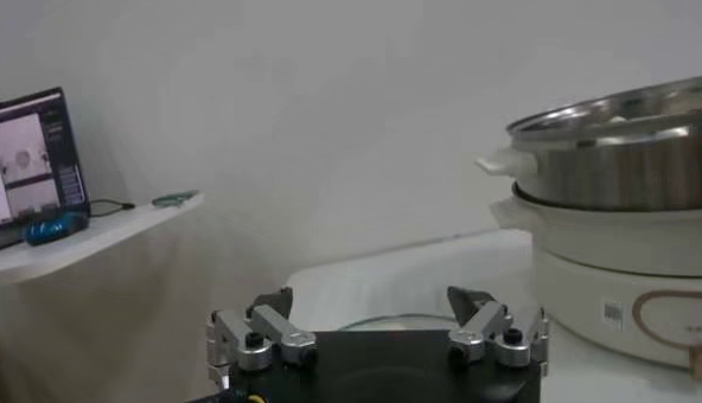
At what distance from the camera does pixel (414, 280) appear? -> 63.0 centimetres
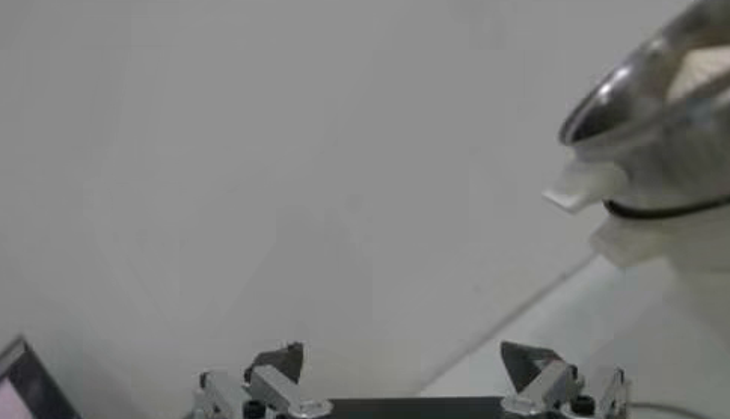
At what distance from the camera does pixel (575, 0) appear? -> 66.6 centimetres
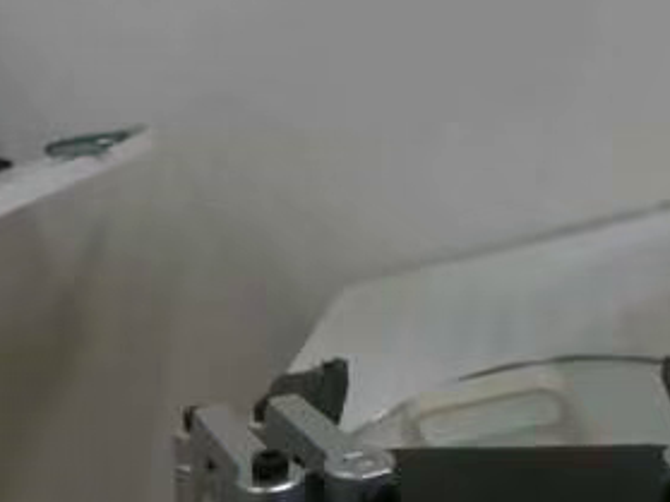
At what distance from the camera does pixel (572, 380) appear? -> 49.6 centimetres
